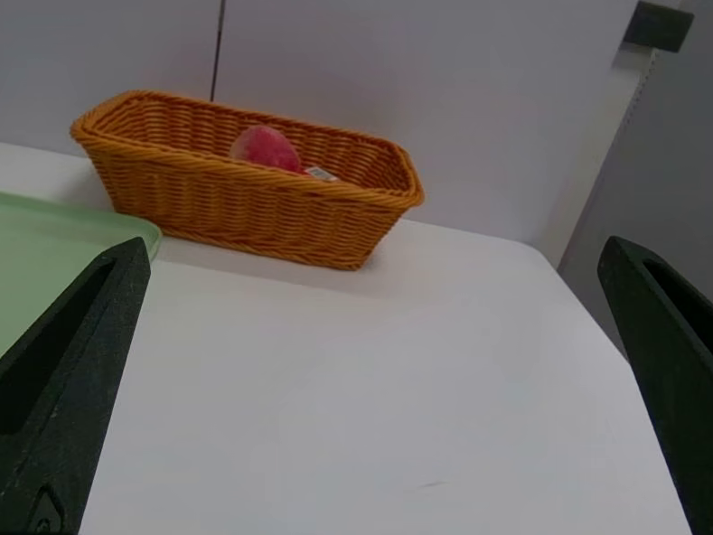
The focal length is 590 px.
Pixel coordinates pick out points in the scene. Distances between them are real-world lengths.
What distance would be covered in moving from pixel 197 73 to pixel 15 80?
19.1 centimetres

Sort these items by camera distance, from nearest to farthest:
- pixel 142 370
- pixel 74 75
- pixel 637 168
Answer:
pixel 142 370
pixel 74 75
pixel 637 168

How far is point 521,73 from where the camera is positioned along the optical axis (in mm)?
620

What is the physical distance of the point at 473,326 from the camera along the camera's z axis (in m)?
0.492

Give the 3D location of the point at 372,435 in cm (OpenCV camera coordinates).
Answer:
(0.9, 9.8, 34.3)

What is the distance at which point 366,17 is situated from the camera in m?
0.585

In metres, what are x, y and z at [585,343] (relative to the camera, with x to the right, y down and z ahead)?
(0.195, 0.066, 0.514)

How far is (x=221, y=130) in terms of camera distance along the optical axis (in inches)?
23.86

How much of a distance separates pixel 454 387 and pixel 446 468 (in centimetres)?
8.1

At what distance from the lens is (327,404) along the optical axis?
35.8 cm

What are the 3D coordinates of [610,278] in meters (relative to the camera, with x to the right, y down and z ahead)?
(0.050, 0.002, 0.118)

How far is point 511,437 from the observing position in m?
0.373

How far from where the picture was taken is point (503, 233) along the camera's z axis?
704 mm

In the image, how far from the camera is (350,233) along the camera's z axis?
19.44 inches

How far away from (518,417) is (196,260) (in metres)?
0.274

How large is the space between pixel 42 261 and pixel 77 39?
11.05 inches

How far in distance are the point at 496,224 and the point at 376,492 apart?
45.4 cm

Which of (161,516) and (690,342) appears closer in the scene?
(690,342)

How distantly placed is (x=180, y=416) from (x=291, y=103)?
15.67 inches

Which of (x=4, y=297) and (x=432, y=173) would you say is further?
(x=432, y=173)

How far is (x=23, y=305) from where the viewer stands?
368 mm

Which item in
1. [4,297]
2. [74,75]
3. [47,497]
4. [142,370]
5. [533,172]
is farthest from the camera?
[533,172]

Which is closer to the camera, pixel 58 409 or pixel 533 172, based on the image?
pixel 58 409
